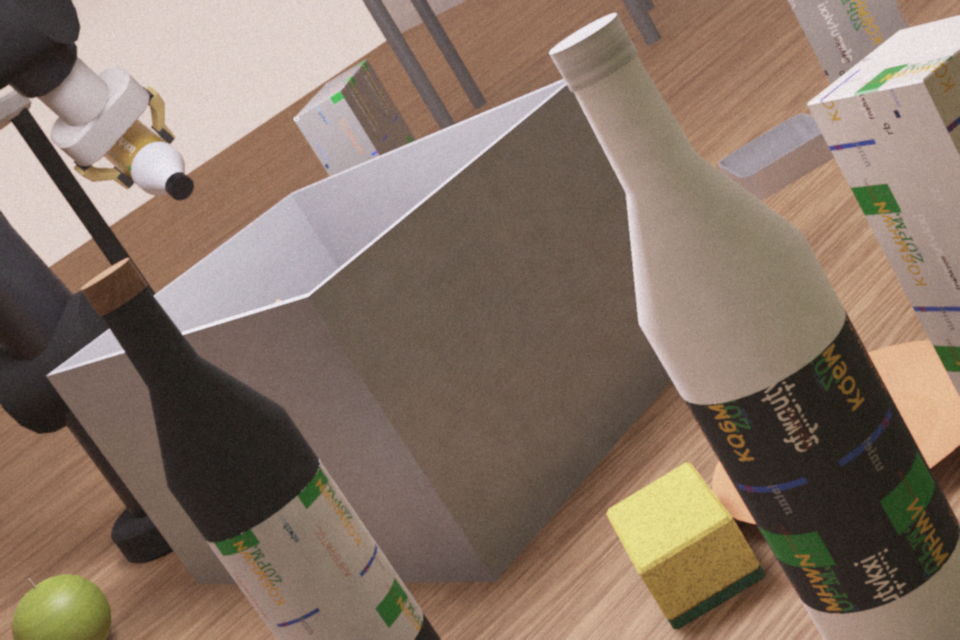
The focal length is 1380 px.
The 3D distance between pixel (684, 538) and pixel (223, 413) comes to 25 cm.
The photo places pixel (571, 349) at a depth of 95 cm.
From the viewpoint, the tray located at (772, 150) is farther than the sponge located at (685, 545) by approximately 65 cm.
The scene depth at the bottle located at (151, 163) is 157 cm.
In camera coordinates, pixel (81, 557) has a depth of 146 cm.
